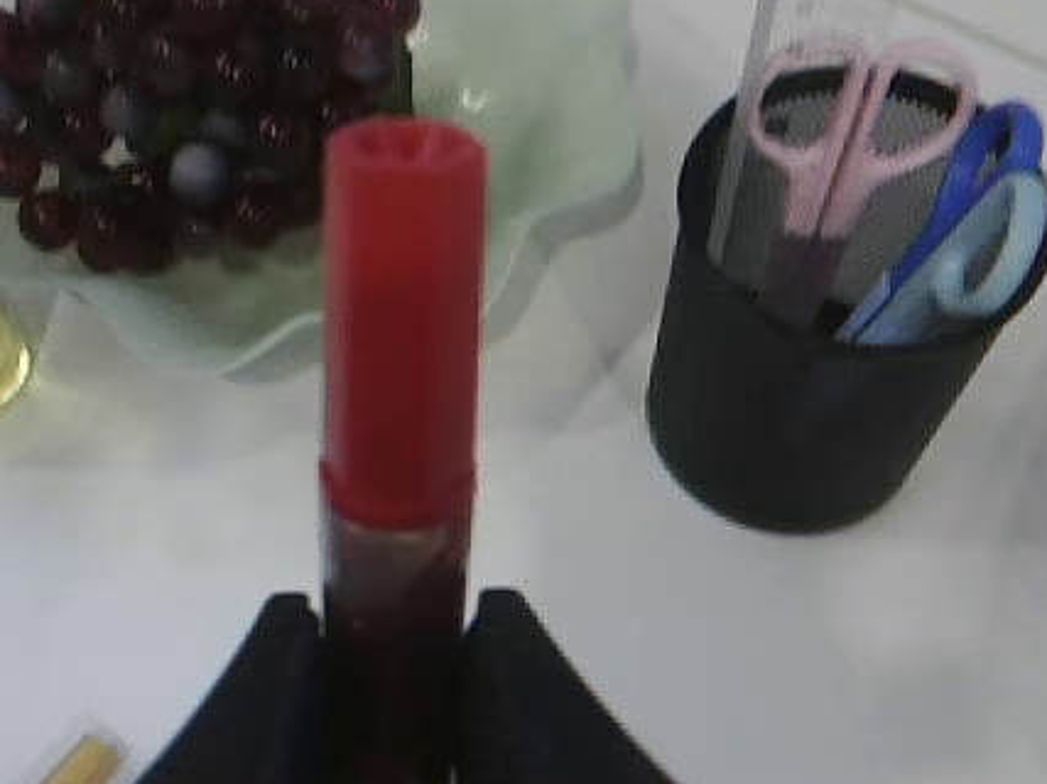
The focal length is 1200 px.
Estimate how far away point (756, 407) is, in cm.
30.0
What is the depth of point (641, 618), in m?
0.339
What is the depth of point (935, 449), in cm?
35.4
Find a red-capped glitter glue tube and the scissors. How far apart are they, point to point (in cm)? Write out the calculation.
Red-capped glitter glue tube: pixel (405, 177), depth ≈ 8.9 cm
Scissors: pixel (837, 170), depth ≈ 29.6 cm
Offset across the image ≈ 11.3 cm
Depth offset = 29.6 - 8.9 = 20.7 cm
Total distance = sqrt(offset across the image^2 + depth offset^2) = sqrt(11.3^2 + 20.7^2) = 23.6 cm
